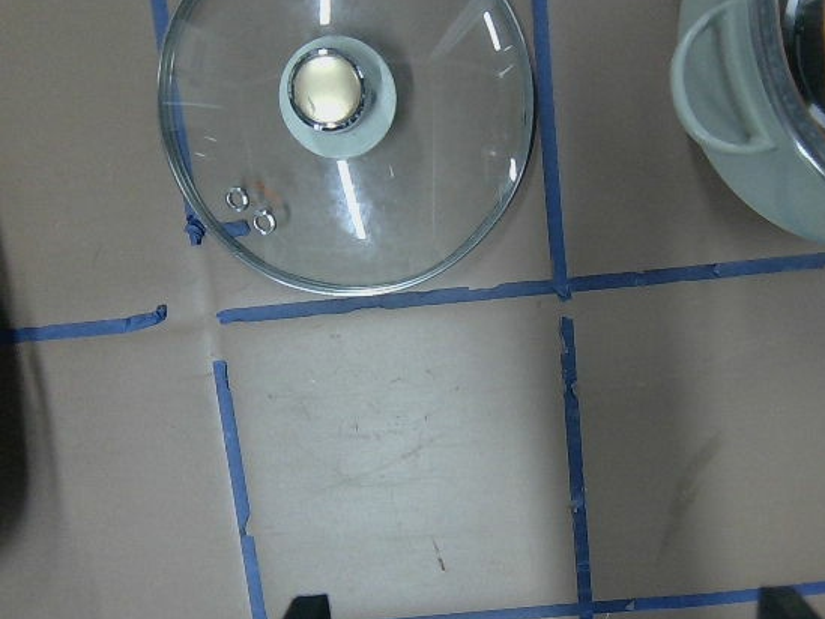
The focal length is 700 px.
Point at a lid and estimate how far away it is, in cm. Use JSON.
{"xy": [421, 193], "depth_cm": 46.0}
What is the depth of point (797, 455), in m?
0.49
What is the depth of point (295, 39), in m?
0.44
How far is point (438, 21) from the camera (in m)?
0.44
